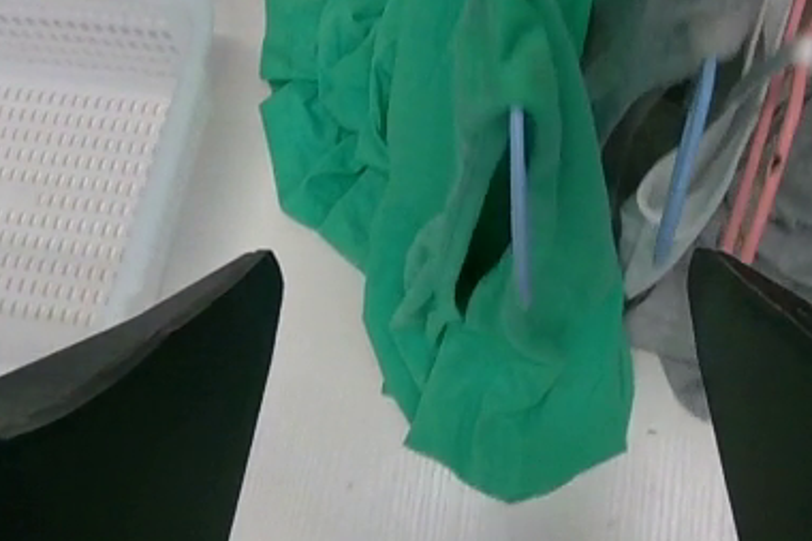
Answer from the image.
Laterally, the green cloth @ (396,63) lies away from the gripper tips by 0.056 m to the left.
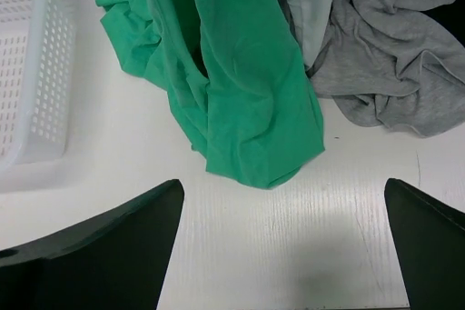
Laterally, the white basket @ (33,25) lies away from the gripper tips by 0.263 m to the left.
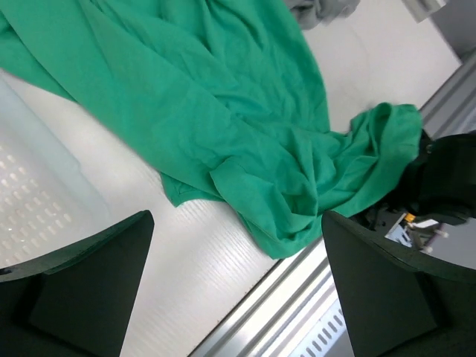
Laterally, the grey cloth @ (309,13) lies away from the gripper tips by 0.094 m to the right.
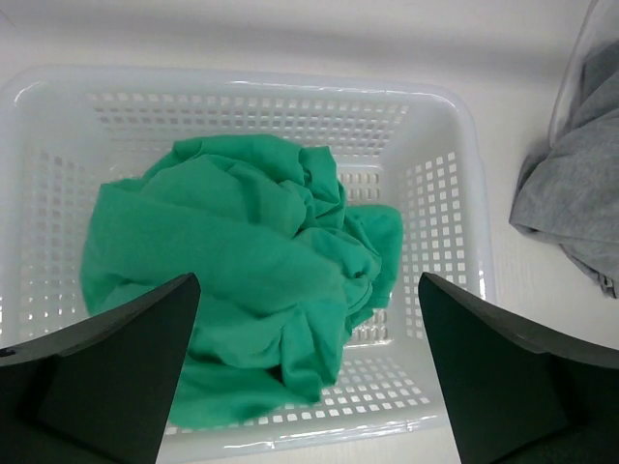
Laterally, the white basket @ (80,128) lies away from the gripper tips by 0.177 m to the left.
